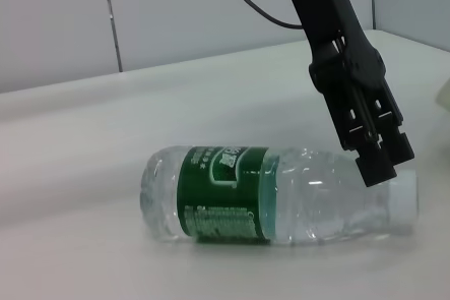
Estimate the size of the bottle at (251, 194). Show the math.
Real size ≈ 17.5 cm
Edges: (141, 191), (416, 200)
Apparent size = √((416 - 141)² + (200 - 191)²) = 275 px
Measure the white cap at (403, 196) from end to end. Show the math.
Real size ≈ 3.5 cm
Edges: (403, 170), (403, 228)
Apparent size = 228 - 170 = 58 px
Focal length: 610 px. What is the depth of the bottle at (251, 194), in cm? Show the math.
Distance = focal length · real size / apparent size = 610 · 17.5 / 275 = 38.8 cm
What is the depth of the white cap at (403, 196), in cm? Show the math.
Distance = focal length · real size / apparent size = 610 · 3.5 / 58 = 36.8 cm
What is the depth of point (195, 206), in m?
0.384
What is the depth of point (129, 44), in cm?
86.1
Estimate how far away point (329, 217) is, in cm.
37.5
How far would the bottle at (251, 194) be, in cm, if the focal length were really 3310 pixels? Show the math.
Distance = focal length · real size / apparent size = 3310 · 17.5 / 275 = 210.6 cm
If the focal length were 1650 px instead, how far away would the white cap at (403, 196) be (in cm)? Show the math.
Distance = focal length · real size / apparent size = 1650 · 3.5 / 58 = 99.6 cm
